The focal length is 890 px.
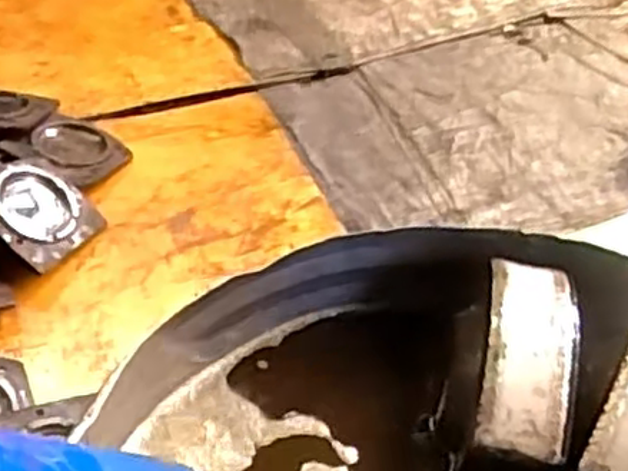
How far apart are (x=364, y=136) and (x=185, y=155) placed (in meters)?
0.28

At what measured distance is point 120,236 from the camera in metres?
1.19

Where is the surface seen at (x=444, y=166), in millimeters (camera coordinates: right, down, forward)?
(195, -103, 1366)

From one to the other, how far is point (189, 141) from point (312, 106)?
0.21 m

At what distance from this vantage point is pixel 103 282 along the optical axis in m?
1.13

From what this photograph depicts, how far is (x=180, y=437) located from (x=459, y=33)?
3.861ft

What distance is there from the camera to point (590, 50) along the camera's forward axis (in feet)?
5.41

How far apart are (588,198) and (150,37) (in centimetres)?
77.2

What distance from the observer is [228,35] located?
1584 mm

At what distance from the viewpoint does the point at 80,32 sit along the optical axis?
5.171 feet

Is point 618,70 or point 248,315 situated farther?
point 618,70

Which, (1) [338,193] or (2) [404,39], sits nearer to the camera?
(1) [338,193]

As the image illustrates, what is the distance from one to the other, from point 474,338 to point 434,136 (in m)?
0.81

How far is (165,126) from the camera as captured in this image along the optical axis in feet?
4.50

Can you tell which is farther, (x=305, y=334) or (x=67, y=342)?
(x=67, y=342)

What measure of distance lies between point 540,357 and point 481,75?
1026mm

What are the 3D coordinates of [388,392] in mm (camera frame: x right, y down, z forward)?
(59, 125, 712)

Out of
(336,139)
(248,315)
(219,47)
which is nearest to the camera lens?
(248,315)

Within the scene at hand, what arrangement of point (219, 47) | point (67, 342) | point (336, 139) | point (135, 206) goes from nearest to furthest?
point (67, 342), point (135, 206), point (336, 139), point (219, 47)

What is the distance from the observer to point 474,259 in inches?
27.75

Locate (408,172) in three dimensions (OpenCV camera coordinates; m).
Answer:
(0.139, -0.093, 1.344)

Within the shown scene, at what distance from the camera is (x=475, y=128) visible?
144.7 centimetres

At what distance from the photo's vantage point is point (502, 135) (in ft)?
4.75
